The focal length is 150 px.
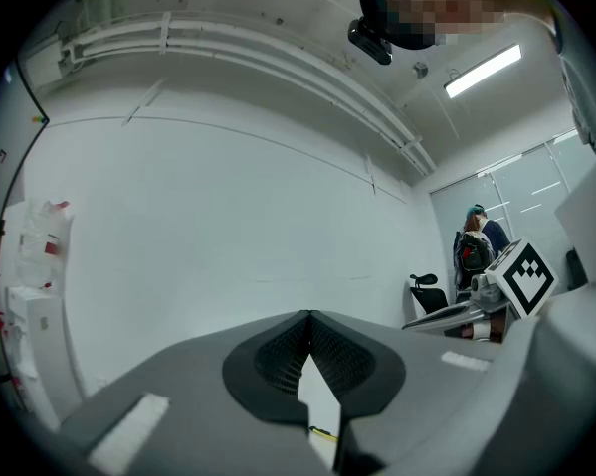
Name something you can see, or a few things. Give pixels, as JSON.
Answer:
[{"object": "utility knife", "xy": [322, 434]}]

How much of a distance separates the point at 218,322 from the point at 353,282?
95.1cm

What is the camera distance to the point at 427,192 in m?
1.929

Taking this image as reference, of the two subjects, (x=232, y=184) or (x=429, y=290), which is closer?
(x=232, y=184)

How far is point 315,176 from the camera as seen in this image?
1175 mm

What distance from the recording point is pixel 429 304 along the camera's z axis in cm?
115.7

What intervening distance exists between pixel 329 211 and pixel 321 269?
0.465 metres

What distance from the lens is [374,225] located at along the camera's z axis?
4.529 feet

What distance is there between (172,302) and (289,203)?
2.900 ft

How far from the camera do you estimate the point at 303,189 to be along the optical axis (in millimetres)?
1088

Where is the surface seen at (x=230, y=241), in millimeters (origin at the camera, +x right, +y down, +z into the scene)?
(-368, 21, 783)

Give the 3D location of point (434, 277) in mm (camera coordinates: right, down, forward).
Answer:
(1315, 383, 1110)

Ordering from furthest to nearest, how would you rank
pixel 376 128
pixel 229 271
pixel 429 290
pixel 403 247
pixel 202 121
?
pixel 403 247 > pixel 376 128 > pixel 429 290 > pixel 202 121 > pixel 229 271

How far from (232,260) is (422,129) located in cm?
348.7

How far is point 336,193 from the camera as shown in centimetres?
123.8

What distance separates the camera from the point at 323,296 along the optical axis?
3.129ft

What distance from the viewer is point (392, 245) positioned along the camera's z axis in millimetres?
1456

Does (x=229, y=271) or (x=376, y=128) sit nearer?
(x=229, y=271)
